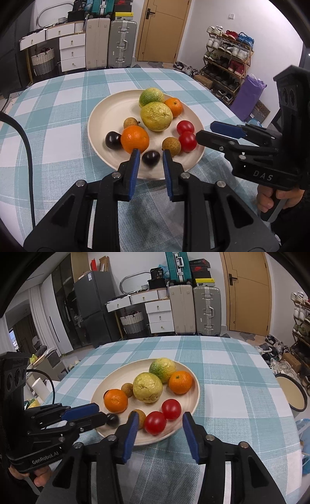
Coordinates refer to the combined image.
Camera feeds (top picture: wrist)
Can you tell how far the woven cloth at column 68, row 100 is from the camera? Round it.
Somewhere near 23 centimeters.

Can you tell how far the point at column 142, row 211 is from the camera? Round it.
Somewhere near 11 centimeters.

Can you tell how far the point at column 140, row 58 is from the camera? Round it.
Somewhere near 203 centimeters.

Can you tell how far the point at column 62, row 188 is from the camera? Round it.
Somewhere near 11 centimeters.

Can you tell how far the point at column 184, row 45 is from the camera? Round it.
Somewhere near 208 centimeters.

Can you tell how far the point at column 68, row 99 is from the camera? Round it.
Somewhere near 24 centimeters.

